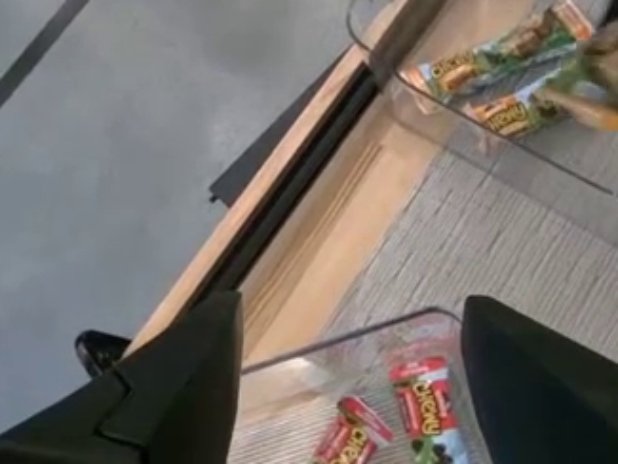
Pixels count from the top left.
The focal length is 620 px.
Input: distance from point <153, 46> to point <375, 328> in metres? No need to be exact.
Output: 1.5 meters.
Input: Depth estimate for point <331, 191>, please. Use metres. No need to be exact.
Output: 0.5 meters.
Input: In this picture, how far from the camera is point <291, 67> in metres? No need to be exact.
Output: 1.6 meters.
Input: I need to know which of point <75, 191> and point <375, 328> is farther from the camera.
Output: Point <75, 191>.
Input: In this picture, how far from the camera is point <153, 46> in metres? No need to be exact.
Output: 1.7 meters.
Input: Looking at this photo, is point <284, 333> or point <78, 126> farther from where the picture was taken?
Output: Point <78, 126>.
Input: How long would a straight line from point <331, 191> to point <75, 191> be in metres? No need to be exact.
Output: 1.3 meters.
